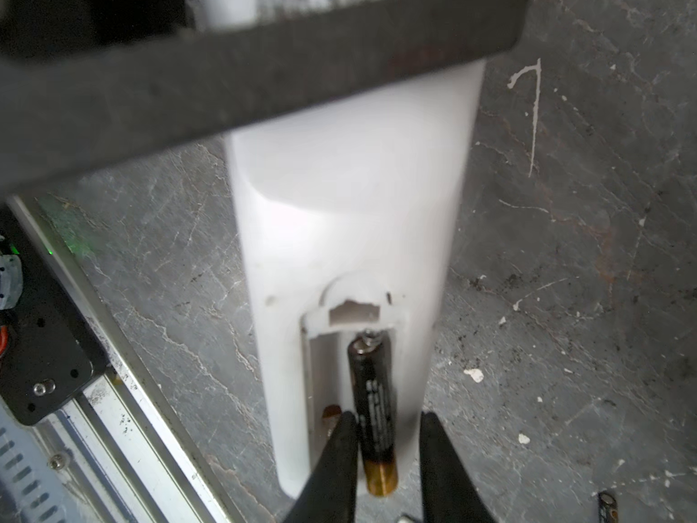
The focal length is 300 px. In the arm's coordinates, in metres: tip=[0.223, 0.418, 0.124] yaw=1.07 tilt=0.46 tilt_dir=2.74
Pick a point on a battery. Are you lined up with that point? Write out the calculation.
Battery: at (371, 344)
Where the gripper would land: (387, 426)
Error right in the image ~ -0.003 m
Error up in the image ~ 0.029 m
Image right, in the arm's axes = (cos(yaw), sin(yaw)) = (cos(1.07), sin(1.07)) = (0.480, 0.877)
Image up, in the arm's axes = (-sin(yaw), cos(yaw)) = (-0.877, 0.480)
Move = error right * image right + error up * image up = -0.003 * (0.480, 0.877) + 0.029 * (-0.877, 0.480) = (-0.027, 0.011) m
Goal = tip + move = (0.223, 0.418) + (-0.027, 0.011) = (0.196, 0.429) m
Length of the move = sqrt((-0.027)**2 + 0.011**2) = 0.029 m
Lined up (within 0.02 m)? 0.029 >= 0.02, so no
